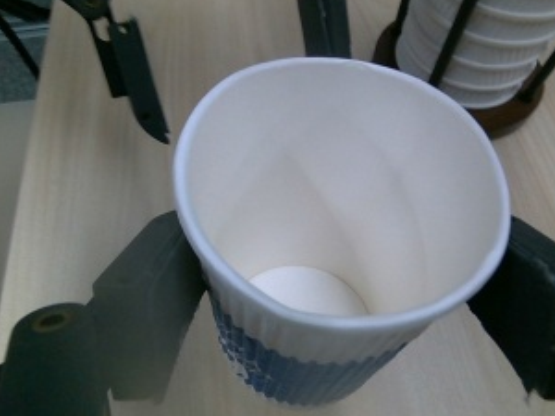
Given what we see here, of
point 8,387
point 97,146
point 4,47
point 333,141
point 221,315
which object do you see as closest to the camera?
point 8,387

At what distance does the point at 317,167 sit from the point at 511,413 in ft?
0.482

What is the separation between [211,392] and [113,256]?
0.276 ft

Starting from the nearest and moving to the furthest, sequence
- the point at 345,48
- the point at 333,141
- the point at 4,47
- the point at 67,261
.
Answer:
1. the point at 333,141
2. the point at 345,48
3. the point at 67,261
4. the point at 4,47

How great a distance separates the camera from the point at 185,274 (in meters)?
0.081

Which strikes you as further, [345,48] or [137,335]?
[345,48]

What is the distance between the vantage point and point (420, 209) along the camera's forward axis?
9.9cm

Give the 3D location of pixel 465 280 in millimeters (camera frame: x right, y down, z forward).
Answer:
(32, 12, 68)

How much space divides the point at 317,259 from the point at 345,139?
6.3 centimetres

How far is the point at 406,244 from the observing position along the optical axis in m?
0.109

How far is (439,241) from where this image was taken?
0.091 meters

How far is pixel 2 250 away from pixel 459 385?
0.341 meters

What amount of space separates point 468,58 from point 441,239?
0.498 ft

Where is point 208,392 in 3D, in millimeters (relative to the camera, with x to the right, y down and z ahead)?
(-31, 82, 179)

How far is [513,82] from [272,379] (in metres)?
0.211

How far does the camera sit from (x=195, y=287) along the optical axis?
8.5 centimetres

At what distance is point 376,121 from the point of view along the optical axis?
9.9 cm

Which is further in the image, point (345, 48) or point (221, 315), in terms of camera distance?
point (345, 48)

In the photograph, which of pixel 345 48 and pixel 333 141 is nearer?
pixel 333 141

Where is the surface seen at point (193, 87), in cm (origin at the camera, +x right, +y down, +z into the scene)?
(-5.3, -7.7, 25.8)

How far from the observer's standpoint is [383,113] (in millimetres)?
97

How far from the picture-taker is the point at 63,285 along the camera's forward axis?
0.660 feet

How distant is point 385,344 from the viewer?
6.8cm
